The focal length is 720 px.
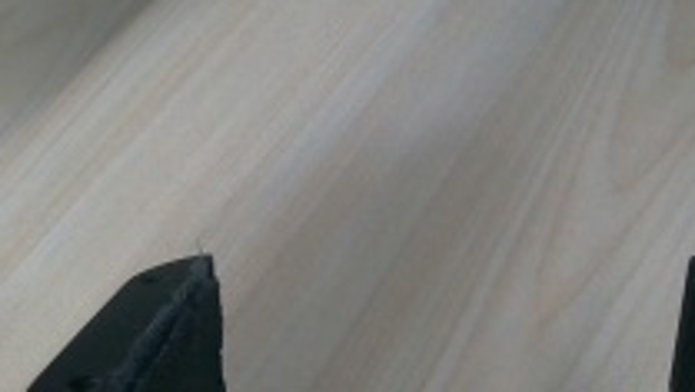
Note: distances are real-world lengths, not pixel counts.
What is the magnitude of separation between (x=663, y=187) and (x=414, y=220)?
6.1 centimetres

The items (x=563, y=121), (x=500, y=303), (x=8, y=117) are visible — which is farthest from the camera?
(x=8, y=117)

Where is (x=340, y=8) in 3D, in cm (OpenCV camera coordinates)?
(-0.2, -5.5, 21.9)

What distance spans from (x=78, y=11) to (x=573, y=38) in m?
0.15

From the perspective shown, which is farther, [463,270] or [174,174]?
[174,174]

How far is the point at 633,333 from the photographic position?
0.507 feet

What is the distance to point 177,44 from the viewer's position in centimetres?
22.0

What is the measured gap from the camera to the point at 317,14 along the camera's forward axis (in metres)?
0.22

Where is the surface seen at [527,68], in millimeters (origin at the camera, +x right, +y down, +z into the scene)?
(49, -35, 198)

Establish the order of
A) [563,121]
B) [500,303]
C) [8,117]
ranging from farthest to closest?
[8,117] → [563,121] → [500,303]

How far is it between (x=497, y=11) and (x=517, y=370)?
0.11 meters

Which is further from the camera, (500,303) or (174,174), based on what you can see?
(174,174)

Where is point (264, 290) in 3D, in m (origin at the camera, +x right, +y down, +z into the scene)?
(-0.020, 0.023, 0.173)

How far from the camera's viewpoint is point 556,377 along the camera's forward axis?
0.15m

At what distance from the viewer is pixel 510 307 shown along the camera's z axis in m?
0.16

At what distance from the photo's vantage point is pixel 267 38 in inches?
8.53

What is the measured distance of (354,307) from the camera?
0.17 meters

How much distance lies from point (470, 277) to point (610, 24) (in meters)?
0.09

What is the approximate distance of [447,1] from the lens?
0.21m

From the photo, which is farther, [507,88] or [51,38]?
[51,38]

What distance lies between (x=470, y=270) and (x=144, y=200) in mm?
86

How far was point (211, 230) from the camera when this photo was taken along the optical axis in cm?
18.4
